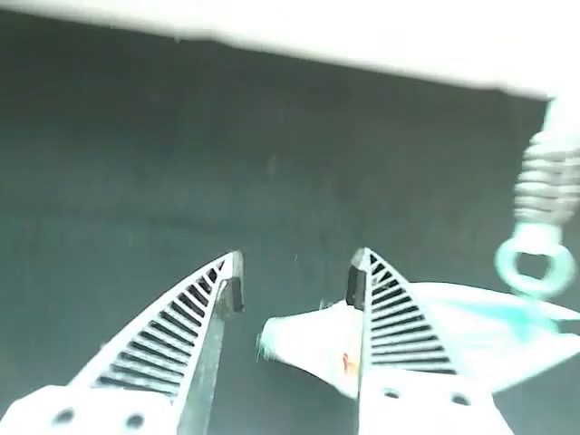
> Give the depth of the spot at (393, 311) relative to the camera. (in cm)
11.0 centimetres
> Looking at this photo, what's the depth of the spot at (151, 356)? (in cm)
9.3 centimetres
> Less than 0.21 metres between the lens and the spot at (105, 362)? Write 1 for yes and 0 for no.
1
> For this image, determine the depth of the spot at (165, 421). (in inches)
2.9 inches
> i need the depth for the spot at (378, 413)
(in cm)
7.6 centimetres
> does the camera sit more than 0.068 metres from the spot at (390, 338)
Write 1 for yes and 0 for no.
1
